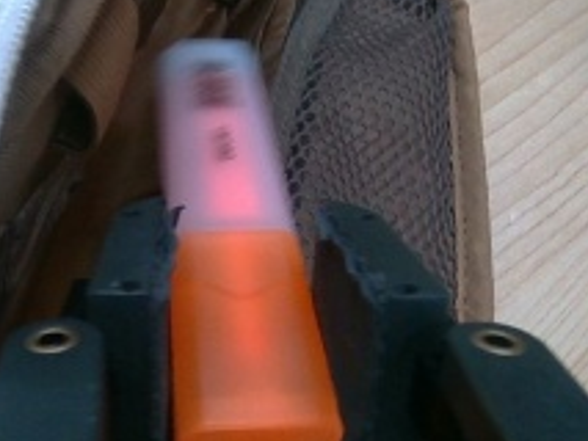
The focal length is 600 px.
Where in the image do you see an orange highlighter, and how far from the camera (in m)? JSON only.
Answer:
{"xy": [247, 343], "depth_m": 0.088}

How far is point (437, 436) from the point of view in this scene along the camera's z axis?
79 millimetres

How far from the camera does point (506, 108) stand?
24.6cm

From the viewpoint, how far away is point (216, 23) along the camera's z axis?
0.235 metres

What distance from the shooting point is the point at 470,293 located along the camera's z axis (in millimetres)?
147

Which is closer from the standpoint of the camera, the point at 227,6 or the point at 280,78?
the point at 280,78

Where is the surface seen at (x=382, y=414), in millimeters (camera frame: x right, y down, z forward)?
(12, 27, 83)

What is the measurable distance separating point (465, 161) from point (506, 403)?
0.118 metres

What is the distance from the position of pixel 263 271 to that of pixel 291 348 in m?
0.015

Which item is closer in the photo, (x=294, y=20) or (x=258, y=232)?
(x=258, y=232)

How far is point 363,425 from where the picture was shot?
0.085m

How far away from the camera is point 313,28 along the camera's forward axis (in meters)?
0.176

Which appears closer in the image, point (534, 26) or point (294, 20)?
point (294, 20)

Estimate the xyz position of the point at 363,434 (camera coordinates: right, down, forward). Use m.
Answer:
(0.010, 0.030, 0.085)

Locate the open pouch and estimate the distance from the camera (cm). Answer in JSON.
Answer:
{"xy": [393, 95], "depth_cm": 17.2}

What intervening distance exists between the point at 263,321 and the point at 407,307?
0.075ft

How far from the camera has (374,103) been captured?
0.548 ft

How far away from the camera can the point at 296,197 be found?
0.429 feet
